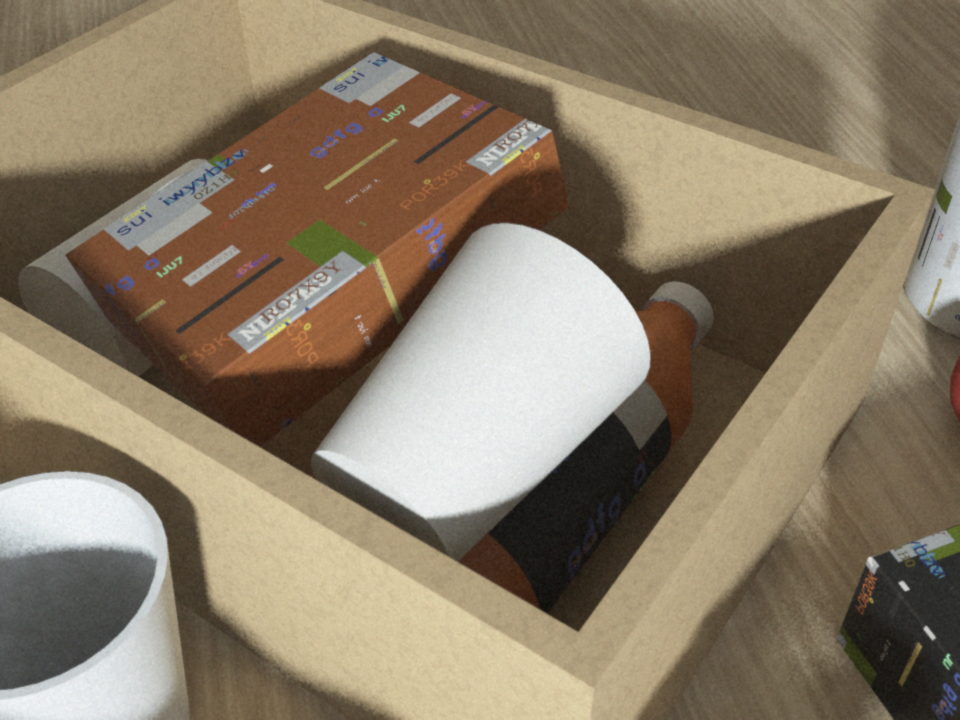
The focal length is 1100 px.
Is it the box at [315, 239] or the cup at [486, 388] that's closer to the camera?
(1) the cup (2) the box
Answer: 1
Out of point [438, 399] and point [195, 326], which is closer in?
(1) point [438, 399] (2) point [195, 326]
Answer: 1
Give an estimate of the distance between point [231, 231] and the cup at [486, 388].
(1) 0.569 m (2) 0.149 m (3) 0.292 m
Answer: 2
